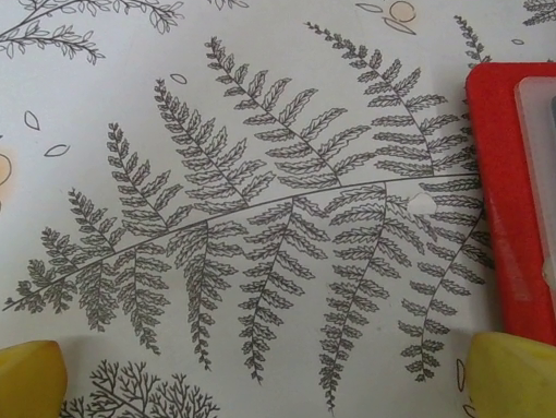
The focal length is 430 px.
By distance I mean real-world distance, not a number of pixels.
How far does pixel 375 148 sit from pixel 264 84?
36 mm

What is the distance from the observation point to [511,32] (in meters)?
0.124

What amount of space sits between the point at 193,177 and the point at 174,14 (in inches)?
2.01

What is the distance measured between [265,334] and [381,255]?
1.37 inches

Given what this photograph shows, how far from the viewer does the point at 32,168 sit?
0.112 meters

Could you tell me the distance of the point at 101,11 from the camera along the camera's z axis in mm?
123

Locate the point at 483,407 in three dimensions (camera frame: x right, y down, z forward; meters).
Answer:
(0.043, 0.041, 0.091)

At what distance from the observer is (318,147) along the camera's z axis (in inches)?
4.52

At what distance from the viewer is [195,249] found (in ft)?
0.354

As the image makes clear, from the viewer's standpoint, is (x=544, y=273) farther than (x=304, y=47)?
No

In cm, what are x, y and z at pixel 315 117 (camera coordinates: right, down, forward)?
(1.0, -2.5, 11.7)

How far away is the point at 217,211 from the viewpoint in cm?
11.0

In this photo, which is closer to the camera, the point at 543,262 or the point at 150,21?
the point at 543,262

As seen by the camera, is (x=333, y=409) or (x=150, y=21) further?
(x=150, y=21)

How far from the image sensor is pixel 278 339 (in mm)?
104

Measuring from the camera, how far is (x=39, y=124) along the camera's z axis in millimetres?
115

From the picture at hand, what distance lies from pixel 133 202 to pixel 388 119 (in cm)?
7.2
